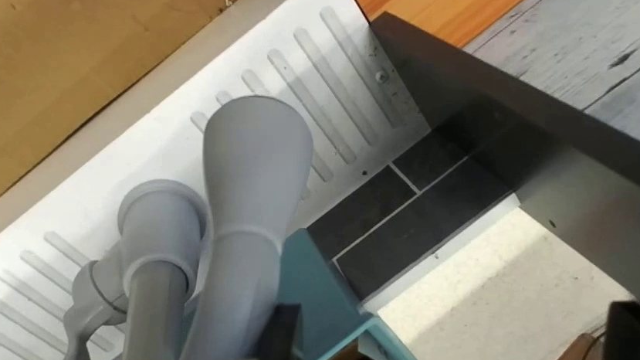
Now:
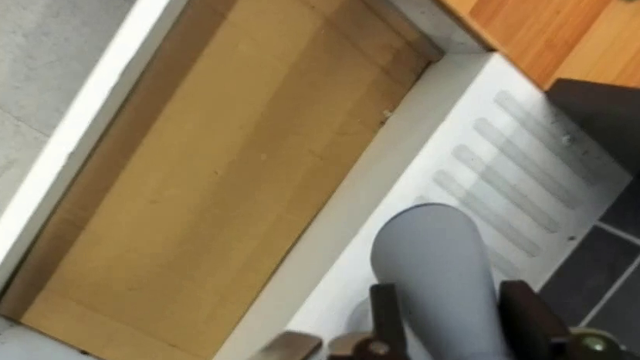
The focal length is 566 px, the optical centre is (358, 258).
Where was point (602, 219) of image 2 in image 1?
[395, 161]
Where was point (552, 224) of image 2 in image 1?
[349, 154]
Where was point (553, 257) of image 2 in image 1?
[342, 186]
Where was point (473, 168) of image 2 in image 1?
[283, 77]
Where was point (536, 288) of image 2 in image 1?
[320, 213]
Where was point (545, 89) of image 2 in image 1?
[370, 19]
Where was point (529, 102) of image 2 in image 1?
[351, 26]
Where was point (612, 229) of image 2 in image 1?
[399, 172]
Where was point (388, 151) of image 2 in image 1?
[211, 37]
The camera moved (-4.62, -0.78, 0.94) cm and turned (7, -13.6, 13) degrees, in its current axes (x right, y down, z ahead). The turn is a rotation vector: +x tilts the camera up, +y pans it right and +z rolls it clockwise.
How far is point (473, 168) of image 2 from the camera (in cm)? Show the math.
Match in image 1: (283, 77)
Lens distortion: small
With the camera's turn undone = (283, 77) rotated by (-7, 13.6, -13) degrees = (388, 157)
Disparity in x = 388 - 473 = -85 px
Pixels from centre = 388 - 358 = 30 px
Depth = (focal length · move right - pixels from centre · move ahead) / disparity = (566 · (-4.62) - 30 · 0.94) / (-85) = (-2614.92 - 28.2) / (-85) = -2643.12 / (-85) = 31.1 cm
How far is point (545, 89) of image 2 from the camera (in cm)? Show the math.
Match in image 1: (370, 19)
Lens distortion: small
With the camera's turn undone = (370, 19) rotated by (-7, 13.6, -13) degrees = (457, 81)
Disparity in x = 457 - 545 = -88 px
Pixels from centre = 457 - 358 = 99 px
Depth = (focal length · move right - pixels from centre · move ahead) / disparity = (566 · (-4.62) - 99 · 0.94) / (-88) = (-2614.92 - 93.06) / (-88) = -2707.98 / (-88) = 30.8 cm
